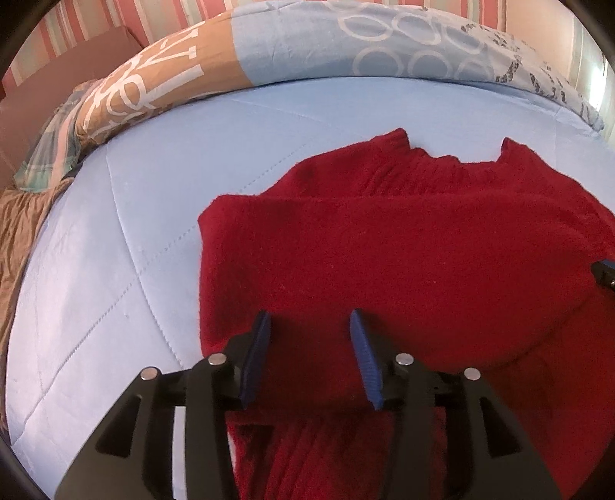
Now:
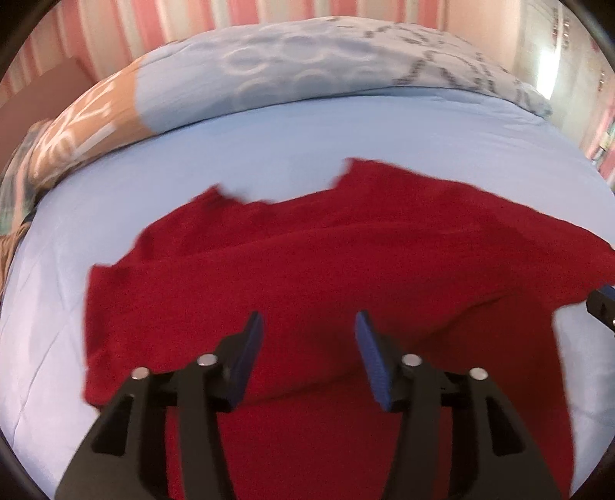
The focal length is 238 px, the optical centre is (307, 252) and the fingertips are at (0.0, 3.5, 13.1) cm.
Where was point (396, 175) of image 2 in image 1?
[540, 162]
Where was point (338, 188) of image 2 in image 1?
[507, 162]
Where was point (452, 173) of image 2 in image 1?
[566, 171]
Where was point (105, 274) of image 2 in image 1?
[246, 205]
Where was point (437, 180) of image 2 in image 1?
[562, 175]
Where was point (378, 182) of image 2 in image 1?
[532, 164]
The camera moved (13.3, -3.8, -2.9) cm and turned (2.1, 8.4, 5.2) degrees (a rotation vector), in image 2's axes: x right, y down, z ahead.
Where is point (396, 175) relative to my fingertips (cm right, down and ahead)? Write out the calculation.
Match in image 1: (540, 162)
Lens distortion: too large to triangulate
Depth by eye ≈ 21.8 cm
Right of the camera ≈ 9.0 cm
Down from the camera ≈ -7.8 cm
From the fingertips = (right, down, depth) − fingertips = (9.0, -7.8, 21.8) − (0.0, 3.5, 13.1) = (9.0, -11.3, 8.7) cm
Would the fingertips close on that exact spot? no
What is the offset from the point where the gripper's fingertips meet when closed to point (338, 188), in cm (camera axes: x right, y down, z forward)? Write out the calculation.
Match in image 1: (507, 162)
Lens distortion: too large to triangulate
Depth by eye ≈ 22.2 cm
Right of the camera ≈ 3.0 cm
Down from the camera ≈ -6.2 cm
From the fingertips = (right, down, depth) − fingertips = (3.0, -6.2, 22.2) − (0.0, 3.5, 13.1) = (3.0, -9.7, 9.1) cm
Would the fingertips close on that exact spot? no
